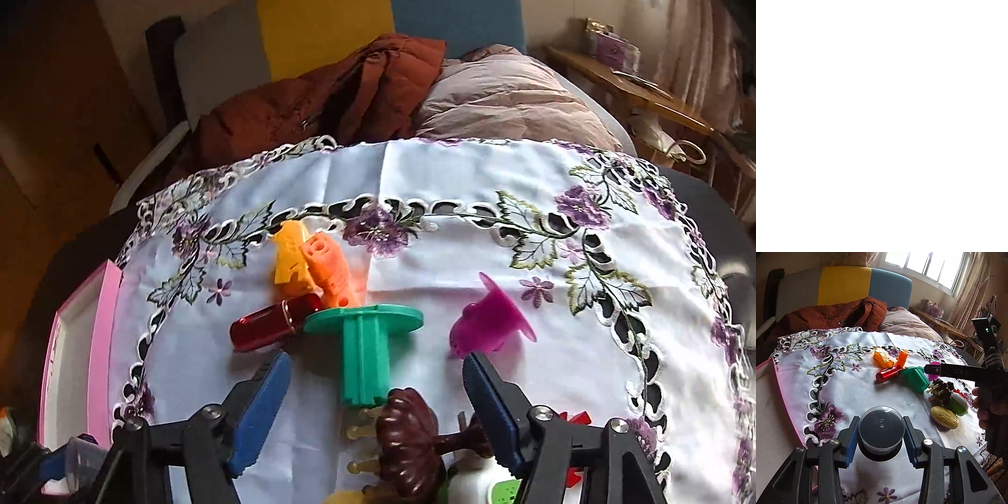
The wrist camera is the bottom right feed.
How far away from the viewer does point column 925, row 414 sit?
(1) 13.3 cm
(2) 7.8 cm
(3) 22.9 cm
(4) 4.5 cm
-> (3)
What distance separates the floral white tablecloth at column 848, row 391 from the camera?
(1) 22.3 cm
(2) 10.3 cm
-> (1)
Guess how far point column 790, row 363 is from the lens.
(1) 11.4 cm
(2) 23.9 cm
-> (2)
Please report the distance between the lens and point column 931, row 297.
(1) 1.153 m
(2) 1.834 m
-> (1)
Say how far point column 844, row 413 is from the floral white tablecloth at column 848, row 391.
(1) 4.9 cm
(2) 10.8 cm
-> (1)
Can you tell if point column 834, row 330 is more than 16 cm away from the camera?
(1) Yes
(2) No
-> (1)
